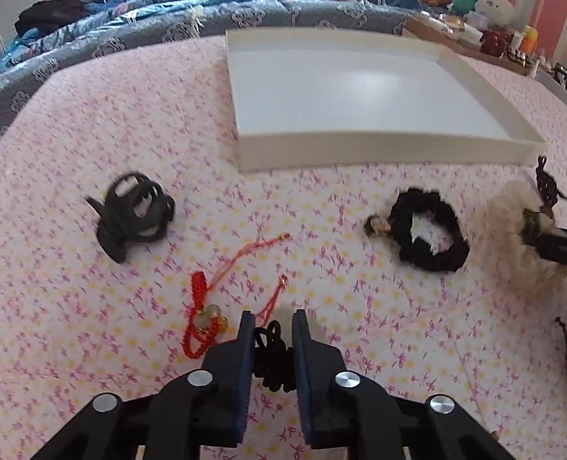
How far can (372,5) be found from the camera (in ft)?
2.296

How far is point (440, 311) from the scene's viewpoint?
0.165 meters

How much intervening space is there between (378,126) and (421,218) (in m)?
0.107

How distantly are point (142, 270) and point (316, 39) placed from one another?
0.360 meters

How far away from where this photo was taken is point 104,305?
0.516 ft

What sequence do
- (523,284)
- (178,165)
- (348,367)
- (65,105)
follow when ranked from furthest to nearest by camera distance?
(65,105), (178,165), (523,284), (348,367)

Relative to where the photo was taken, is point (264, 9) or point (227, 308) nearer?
point (227, 308)

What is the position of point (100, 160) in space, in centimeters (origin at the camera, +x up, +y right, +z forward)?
(6.3, -15.8, 23.2)

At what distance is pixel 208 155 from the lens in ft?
0.767

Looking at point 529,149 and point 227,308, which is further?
point 529,149

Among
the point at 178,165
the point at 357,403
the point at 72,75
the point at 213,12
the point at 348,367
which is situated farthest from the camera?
the point at 213,12

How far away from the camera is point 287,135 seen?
0.201 m

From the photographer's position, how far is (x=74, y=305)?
6.12 inches

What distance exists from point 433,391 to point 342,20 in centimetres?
82.3

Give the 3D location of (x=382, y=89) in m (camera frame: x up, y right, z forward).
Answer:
(0.161, 0.114, 0.315)

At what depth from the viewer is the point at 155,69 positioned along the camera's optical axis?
0.337 metres

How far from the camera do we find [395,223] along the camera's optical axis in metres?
0.186

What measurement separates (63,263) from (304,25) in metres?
0.751

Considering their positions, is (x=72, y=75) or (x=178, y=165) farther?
(x=72, y=75)

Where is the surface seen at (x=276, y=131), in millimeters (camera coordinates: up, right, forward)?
(65, -4, 198)

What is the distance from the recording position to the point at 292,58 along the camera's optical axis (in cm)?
34.7

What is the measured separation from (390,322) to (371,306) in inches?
0.55

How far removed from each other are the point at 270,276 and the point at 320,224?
50mm
